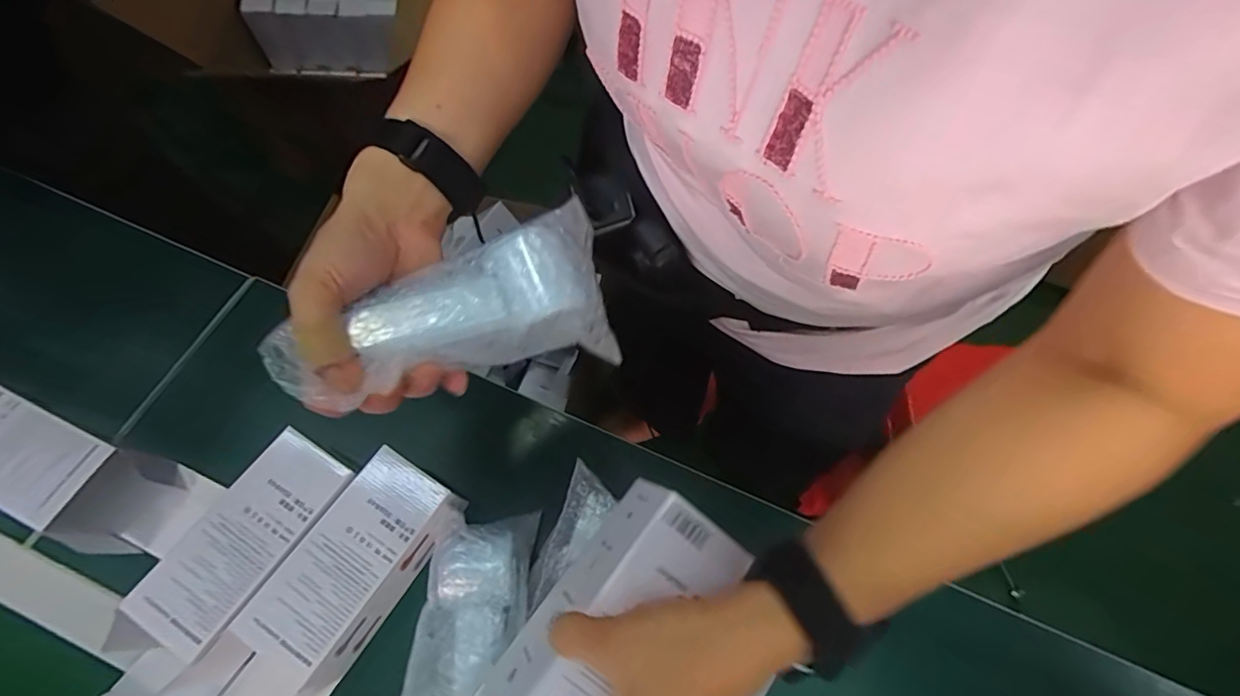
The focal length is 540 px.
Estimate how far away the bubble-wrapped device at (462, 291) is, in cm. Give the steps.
Endpoints: (269, 377), (593, 235)
Real size ≈ 20.2 cm
Size in the image = √((593 - 269)² + (377 - 235)²) = 354 px
Depth = focal length · real size / size in the image = 540 · 20.2 / 354 = 30.8 cm
